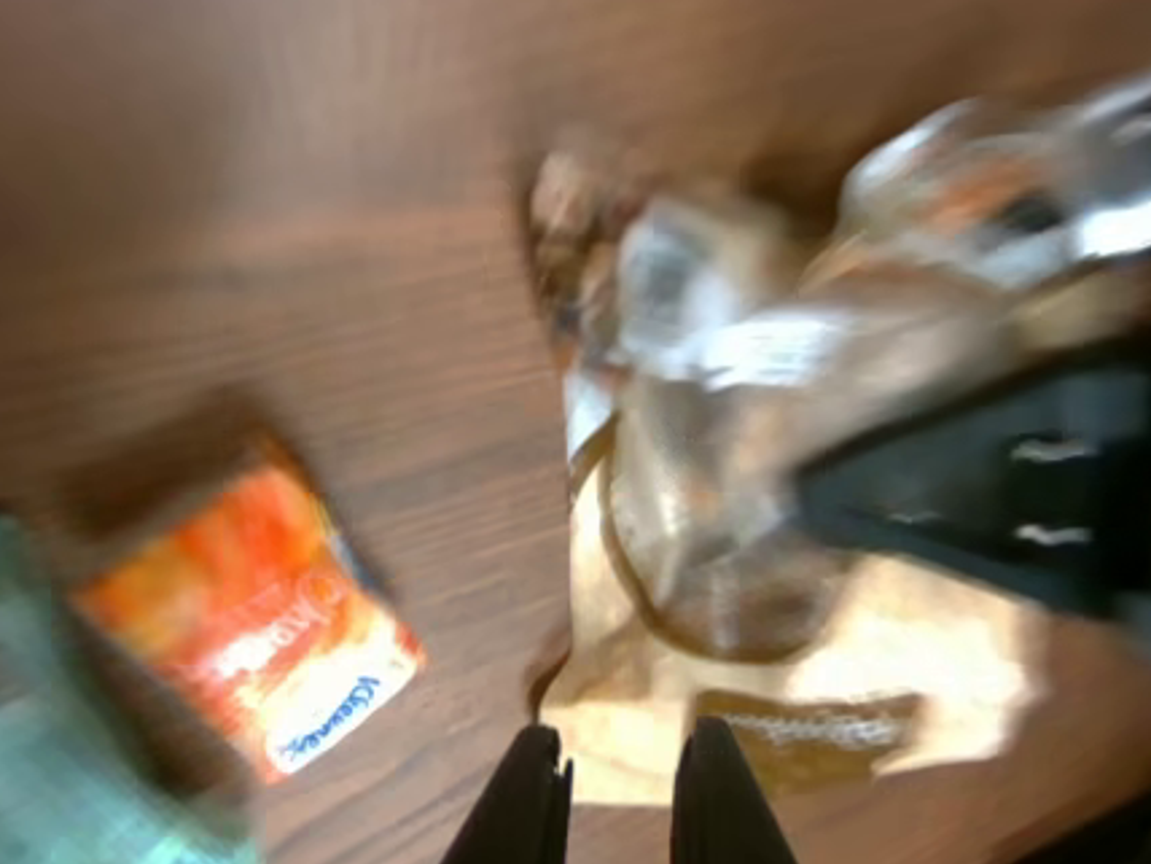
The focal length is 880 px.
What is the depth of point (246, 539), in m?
0.21
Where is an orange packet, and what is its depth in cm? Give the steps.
Location: (235, 606)
Edges: (176, 691), (347, 565)
Size in pixels = sqrt((347 - 176)^2 + (691 - 565)^2) = 212 px
Physical size ≈ 5.1 cm
Depth = focal length * physical size / size in pixels = 880 * 5.1 / 212 = 21.2 cm
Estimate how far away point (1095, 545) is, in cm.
21.1
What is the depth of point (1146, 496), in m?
0.20
